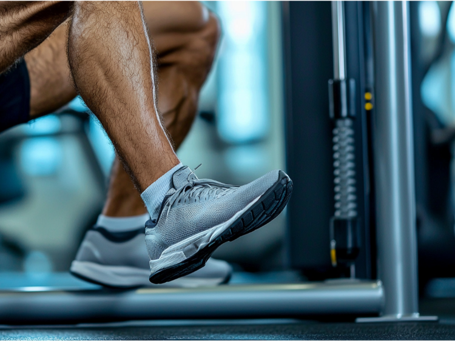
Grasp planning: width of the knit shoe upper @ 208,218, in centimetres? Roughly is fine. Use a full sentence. The real width of the knit shoe upper @ 208,218 is roughly 12 centimetres.
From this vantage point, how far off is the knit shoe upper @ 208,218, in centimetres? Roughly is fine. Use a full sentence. The knit shoe upper @ 208,218 lies at roughly 119 centimetres from the camera.
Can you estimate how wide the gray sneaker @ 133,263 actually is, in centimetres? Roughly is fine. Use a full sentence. The physical width of the gray sneaker @ 133,263 comes out to 12 centimetres.
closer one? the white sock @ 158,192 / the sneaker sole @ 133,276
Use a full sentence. Between the white sock @ 158,192 and the sneaker sole @ 133,276, the one closer to the camera is the white sock.
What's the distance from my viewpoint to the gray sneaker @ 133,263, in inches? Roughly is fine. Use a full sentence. Measured from the camera, the gray sneaker @ 133,263 is 64 inches away.
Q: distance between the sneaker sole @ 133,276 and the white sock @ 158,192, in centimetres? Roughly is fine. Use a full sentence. Going straight from the sneaker sole @ 133,276 to the white sock @ 158,192 covers 43 centimetres.
